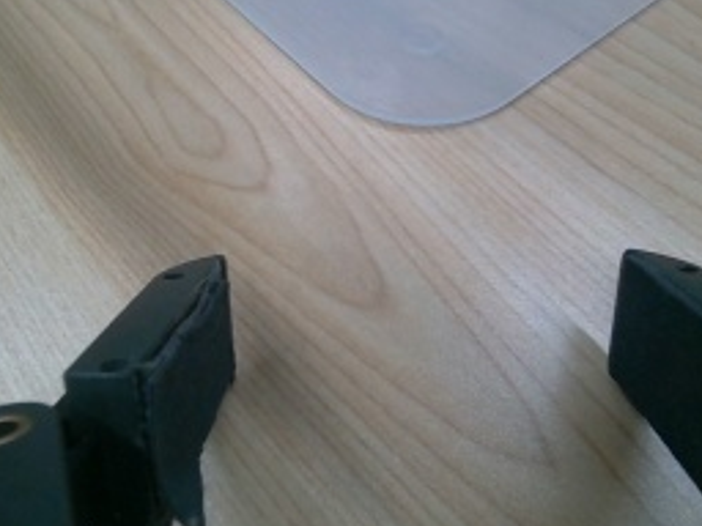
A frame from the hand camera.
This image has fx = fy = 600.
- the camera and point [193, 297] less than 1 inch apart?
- No
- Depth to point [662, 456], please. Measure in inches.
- Approximately 3.9 inches
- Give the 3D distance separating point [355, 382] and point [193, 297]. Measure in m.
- Approximately 0.037 meters
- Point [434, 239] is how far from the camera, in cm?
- Approximately 11.9 centimeters
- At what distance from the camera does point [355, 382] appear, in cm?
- Approximately 10.6 centimeters
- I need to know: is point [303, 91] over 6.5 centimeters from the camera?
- Yes
